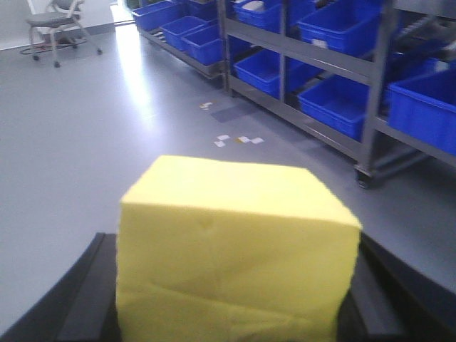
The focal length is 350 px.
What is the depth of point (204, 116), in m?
2.480
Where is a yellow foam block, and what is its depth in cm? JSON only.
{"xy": [236, 251], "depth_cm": 8.1}
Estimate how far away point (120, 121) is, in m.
2.490
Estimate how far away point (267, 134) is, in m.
2.210
